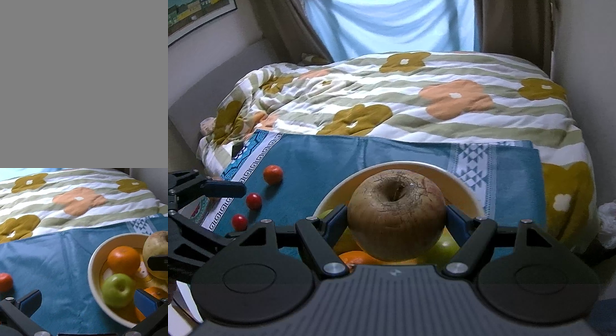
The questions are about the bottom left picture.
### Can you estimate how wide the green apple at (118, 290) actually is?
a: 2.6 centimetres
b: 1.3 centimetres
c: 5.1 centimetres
c

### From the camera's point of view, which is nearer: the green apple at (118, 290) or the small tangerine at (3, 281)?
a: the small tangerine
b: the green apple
b

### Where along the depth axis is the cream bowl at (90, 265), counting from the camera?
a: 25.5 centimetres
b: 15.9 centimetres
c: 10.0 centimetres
a

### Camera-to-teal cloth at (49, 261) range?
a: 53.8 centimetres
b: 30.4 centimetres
b

